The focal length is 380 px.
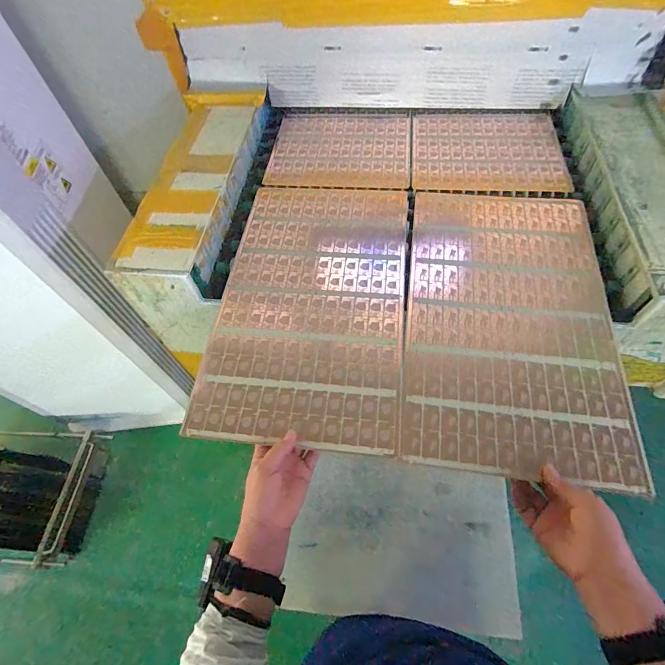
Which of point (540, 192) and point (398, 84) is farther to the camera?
point (398, 84)

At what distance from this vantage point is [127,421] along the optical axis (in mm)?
1582

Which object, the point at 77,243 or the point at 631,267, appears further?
the point at 77,243

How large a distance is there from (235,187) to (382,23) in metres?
0.462

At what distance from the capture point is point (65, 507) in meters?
1.285

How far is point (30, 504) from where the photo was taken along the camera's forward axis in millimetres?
1590

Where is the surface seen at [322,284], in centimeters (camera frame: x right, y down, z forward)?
(-1.6, -8.3, 66.0)

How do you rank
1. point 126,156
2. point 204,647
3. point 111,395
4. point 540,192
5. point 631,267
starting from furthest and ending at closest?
1. point 111,395
2. point 126,156
3. point 540,192
4. point 631,267
5. point 204,647

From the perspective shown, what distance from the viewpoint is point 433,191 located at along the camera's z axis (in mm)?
776

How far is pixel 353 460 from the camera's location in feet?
3.145

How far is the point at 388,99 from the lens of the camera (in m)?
0.924

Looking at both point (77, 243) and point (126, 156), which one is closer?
point (77, 243)

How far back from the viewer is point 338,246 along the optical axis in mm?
705

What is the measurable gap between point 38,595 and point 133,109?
1.631 meters

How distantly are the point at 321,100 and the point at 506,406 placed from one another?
83.5 cm

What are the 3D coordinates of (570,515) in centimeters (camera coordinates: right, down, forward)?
(26.9, 20.7, 43.3)

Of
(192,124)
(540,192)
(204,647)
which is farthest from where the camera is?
(192,124)

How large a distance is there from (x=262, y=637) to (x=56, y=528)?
1224 millimetres

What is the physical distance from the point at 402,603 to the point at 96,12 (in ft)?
4.908

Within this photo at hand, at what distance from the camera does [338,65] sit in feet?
2.901

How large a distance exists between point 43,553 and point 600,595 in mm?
1524

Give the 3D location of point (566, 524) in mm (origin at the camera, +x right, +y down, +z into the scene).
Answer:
(266, 218, 434)

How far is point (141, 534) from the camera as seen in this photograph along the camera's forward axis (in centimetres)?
145.9
